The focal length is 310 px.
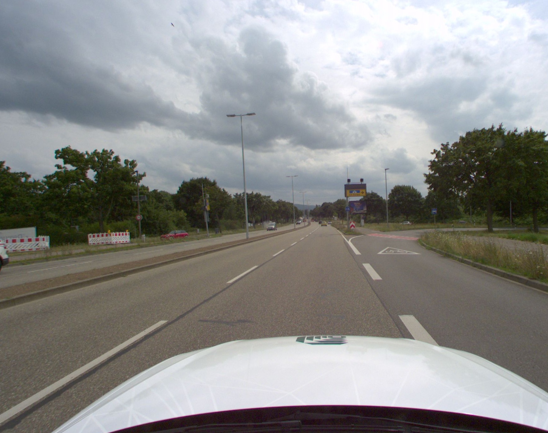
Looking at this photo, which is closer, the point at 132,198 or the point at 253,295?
the point at 253,295

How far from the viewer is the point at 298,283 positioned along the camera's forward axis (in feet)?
24.5

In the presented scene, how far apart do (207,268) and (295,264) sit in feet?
9.68

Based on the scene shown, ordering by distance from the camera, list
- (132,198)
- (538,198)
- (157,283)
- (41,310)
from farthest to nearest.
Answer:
(132,198) > (538,198) > (157,283) > (41,310)

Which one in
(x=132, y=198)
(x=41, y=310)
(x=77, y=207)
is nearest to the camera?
(x=41, y=310)

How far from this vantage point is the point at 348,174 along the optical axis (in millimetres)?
36105

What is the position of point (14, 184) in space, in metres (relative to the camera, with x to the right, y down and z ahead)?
(-35.82, -4.38, 48.79)

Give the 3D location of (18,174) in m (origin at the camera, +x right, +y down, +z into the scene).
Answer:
(-35.90, -5.92, 49.61)

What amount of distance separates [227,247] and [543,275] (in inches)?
593

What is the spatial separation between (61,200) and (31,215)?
13.8 metres

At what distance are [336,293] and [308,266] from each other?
13.1 feet

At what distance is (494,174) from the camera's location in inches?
1284

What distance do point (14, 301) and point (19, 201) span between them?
5699 cm

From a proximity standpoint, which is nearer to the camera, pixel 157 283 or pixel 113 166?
pixel 157 283

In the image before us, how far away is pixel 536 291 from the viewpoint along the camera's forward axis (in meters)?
5.51

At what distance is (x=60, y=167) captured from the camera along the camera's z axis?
134 ft

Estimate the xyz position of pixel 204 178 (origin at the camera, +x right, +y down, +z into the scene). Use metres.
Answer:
(-14.78, -8.30, 71.52)

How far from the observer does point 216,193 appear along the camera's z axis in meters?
59.0

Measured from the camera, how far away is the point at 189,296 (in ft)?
22.1

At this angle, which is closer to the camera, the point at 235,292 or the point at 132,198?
the point at 235,292

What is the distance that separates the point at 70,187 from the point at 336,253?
3429 centimetres

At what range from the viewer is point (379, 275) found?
8042mm

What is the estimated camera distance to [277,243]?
22.0 m
